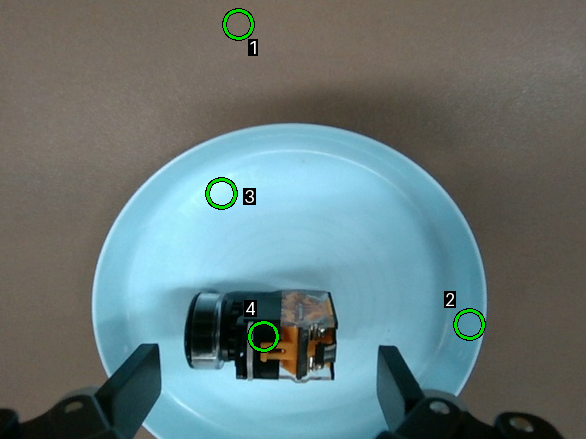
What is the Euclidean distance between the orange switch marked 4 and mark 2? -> 10.1 cm
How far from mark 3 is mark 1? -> 7.5 cm
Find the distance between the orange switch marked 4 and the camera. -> 15.7 cm
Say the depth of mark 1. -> 16.2 cm
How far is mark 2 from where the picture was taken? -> 17.8 cm
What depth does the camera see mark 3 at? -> 17.2 cm
